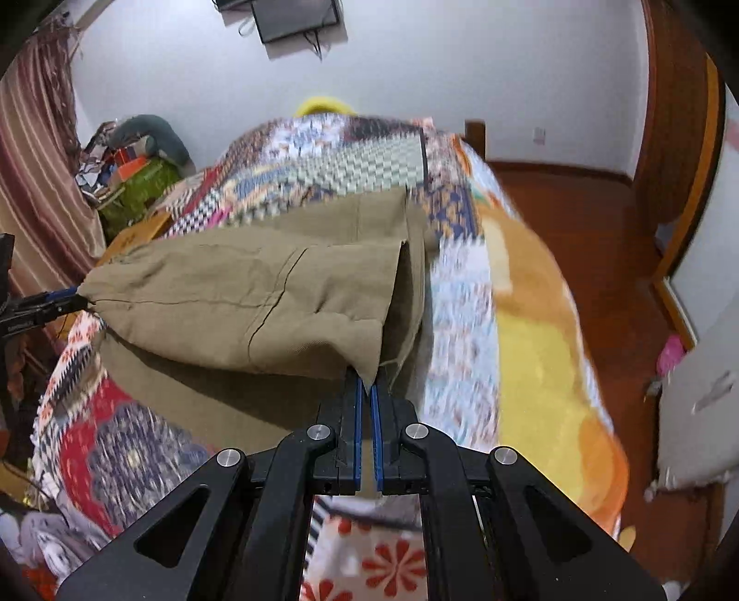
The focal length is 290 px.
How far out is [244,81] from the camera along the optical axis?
106.6cm

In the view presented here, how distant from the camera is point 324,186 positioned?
0.44m

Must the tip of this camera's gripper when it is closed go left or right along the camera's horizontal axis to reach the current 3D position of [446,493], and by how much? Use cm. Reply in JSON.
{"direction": "right", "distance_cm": 1.8}

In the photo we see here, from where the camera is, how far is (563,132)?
1145 millimetres

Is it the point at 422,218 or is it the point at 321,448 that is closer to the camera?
the point at 321,448

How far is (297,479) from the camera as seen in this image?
5.9 centimetres

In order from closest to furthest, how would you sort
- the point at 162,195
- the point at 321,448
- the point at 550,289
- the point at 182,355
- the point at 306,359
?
the point at 321,448 < the point at 306,359 < the point at 182,355 < the point at 550,289 < the point at 162,195

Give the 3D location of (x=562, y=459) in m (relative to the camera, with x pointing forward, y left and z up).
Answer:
(0.142, -0.142, -0.108)

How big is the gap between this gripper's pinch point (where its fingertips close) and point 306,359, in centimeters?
3.0

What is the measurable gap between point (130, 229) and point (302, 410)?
3.528 ft

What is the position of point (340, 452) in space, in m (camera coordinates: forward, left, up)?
(0.073, 0.006, -0.041)

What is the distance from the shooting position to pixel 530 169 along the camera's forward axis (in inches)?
53.95

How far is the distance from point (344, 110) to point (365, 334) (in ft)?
4.92

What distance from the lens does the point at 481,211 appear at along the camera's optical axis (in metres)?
0.30

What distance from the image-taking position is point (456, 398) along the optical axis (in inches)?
7.09

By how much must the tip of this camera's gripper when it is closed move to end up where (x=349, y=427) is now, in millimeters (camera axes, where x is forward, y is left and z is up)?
(-46, 5, -1)

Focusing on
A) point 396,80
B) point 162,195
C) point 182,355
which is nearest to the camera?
point 182,355

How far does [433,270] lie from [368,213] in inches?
3.96

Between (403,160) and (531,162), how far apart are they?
4.777 feet

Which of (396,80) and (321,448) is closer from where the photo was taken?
(321,448)

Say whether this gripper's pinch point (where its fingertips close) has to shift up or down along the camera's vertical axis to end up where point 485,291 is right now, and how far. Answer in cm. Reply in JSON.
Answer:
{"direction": "up", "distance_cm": 5.0}

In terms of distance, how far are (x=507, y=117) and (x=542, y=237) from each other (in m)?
0.73

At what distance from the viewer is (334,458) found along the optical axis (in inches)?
2.81

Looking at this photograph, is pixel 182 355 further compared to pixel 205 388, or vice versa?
pixel 205 388

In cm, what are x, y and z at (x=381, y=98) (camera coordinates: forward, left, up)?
(117.7, -10.3, 105.9)

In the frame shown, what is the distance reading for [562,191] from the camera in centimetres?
125.3

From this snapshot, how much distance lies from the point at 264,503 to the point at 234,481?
0.01 m
